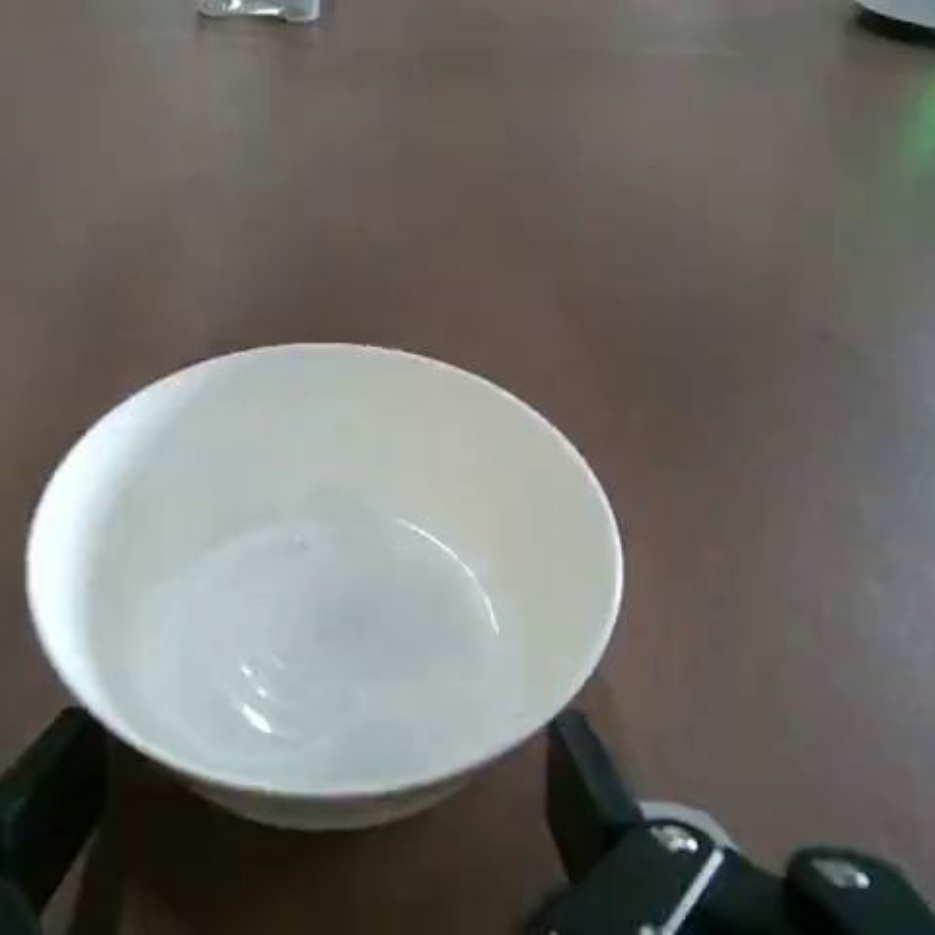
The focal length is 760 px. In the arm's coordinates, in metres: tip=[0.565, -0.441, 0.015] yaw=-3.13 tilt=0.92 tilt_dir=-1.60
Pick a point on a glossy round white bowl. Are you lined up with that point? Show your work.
Glossy round white bowl: pixel (324, 565)
Going straight down, the gripper lands at: (330, 751)
Offset right in the picture ≈ -0.003 m
Offset up in the picture ≈ 0.049 m
Picture right, in the arm's axes = (cos(yaw), sin(yaw)) = (cos(-3.13), sin(-3.13)) = (-1.000, -0.012)
Picture up, in the arm's axes = (-sin(yaw), cos(yaw)) = (0.012, -1.000)
Move = offset right × picture right + offset up × picture up = -0.003 × (-1.000, -0.012) + 0.049 × (0.012, -1.000) = (0.004, -0.049) m
New position = tip + move = (0.565, -0.441) + (0.004, -0.049) = (0.569, -0.490) m
Length of the move = √(0.004² + (-0.049)²) = 0.049 m
Lined up (within 0.02 m)? 0.049 ≥ 0.02, so no
